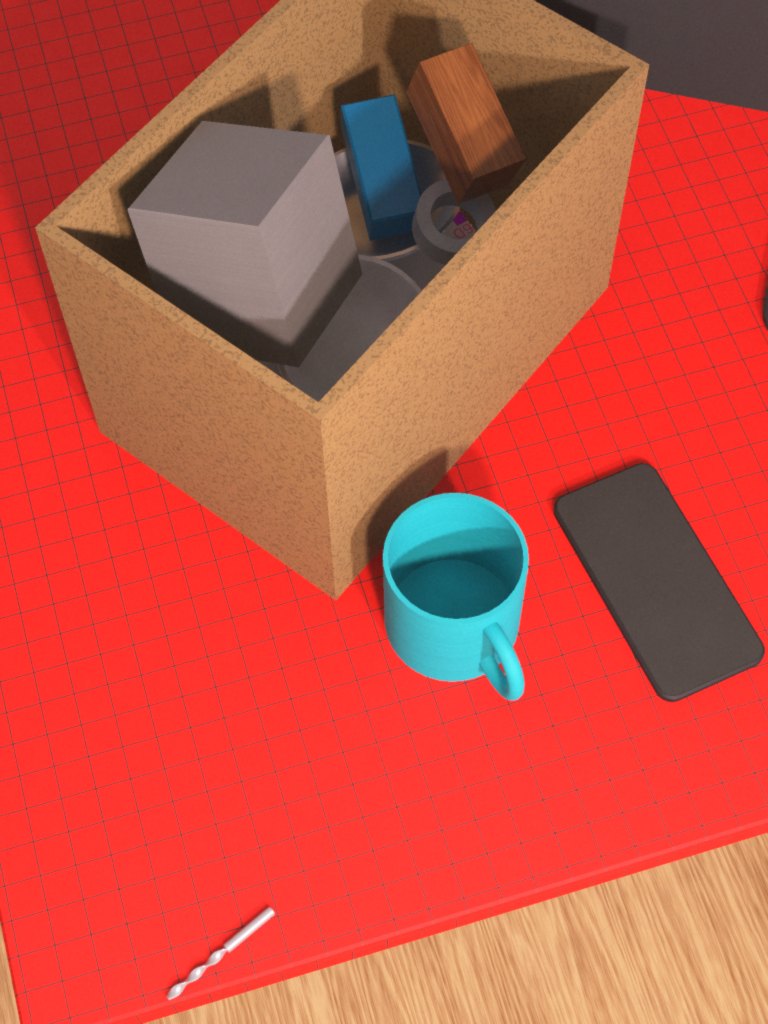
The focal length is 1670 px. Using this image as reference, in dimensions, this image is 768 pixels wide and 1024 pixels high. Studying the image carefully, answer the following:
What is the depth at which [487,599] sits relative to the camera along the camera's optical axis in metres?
1.04

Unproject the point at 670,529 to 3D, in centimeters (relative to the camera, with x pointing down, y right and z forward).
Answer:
(1.1, 18.1, 105.8)

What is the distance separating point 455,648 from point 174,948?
0.767 ft

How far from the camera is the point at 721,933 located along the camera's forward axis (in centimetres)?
167.8

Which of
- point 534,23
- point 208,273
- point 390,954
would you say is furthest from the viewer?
point 390,954

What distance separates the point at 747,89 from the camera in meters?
1.04

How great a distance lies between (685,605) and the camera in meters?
1.03

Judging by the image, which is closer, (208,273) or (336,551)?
(208,273)

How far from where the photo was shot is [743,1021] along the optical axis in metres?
1.64

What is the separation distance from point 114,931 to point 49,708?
14.4 centimetres

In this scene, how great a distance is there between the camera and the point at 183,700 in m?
1.02

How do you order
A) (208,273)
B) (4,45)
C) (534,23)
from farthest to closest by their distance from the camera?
(4,45), (534,23), (208,273)

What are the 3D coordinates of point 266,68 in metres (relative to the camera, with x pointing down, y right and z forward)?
(-0.266, -0.070, 1.001)

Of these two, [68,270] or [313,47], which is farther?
[313,47]

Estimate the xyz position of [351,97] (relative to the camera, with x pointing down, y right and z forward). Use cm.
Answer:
(-27.6, -2.2, 111.3)

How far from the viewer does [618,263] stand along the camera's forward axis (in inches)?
45.84

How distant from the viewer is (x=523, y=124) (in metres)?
1.07

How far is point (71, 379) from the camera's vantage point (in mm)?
1124

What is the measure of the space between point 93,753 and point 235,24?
584mm

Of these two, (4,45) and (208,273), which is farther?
(4,45)

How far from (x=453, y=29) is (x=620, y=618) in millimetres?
380

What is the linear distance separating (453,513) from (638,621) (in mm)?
136

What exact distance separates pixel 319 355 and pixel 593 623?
23.8 cm
